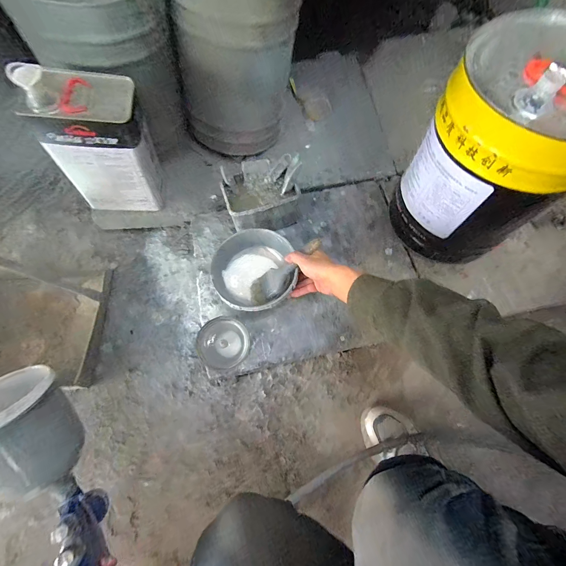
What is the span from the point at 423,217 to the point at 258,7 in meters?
0.473

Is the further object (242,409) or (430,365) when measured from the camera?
(242,409)

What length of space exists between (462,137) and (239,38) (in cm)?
42.7

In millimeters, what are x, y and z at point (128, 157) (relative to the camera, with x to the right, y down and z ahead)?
(-288, -233, 521)

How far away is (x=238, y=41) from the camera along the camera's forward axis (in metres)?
0.515

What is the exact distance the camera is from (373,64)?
853 millimetres

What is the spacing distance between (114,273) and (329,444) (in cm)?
62.1

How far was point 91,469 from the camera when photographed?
1.759 ft

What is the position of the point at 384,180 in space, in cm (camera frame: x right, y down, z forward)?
(26.8, -27.0, 73.5)

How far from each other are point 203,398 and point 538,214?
0.869 meters

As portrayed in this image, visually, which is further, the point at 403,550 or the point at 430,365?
the point at 430,365

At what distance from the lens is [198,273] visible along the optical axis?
24.89 inches

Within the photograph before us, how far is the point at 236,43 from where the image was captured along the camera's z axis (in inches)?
20.41

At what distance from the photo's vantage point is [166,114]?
626 millimetres

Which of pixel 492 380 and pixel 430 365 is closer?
pixel 492 380

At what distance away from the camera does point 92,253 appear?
691mm

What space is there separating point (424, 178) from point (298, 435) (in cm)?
56.0

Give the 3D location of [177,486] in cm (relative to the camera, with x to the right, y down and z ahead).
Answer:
(-20.4, 39.3, 54.1)

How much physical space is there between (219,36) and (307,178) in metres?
0.342

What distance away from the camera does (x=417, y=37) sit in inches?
33.67

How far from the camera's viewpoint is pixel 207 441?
0.573 metres

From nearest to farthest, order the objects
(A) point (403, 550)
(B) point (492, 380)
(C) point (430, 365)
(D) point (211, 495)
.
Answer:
1. (A) point (403, 550)
2. (B) point (492, 380)
3. (C) point (430, 365)
4. (D) point (211, 495)

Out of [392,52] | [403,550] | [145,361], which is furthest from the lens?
[392,52]
